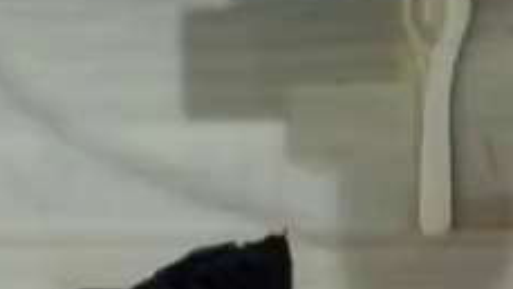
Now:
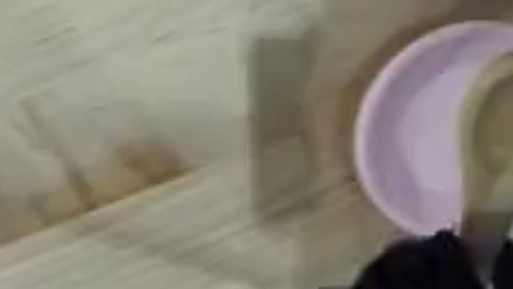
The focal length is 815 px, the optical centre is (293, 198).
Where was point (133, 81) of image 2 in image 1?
out of view
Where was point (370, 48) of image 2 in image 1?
out of view
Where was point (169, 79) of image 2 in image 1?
out of view
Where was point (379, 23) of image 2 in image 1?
out of view
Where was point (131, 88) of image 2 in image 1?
out of view
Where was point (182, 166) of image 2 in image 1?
out of view
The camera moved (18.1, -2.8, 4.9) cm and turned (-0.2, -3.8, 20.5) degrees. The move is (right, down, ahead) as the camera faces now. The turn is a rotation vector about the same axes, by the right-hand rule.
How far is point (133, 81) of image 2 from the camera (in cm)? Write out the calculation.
In image 1: out of view, so can't triangulate
Depth ≈ 27.3 cm
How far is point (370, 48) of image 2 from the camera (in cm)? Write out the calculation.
In image 1: out of view, so can't triangulate
Depth ≈ 27.6 cm
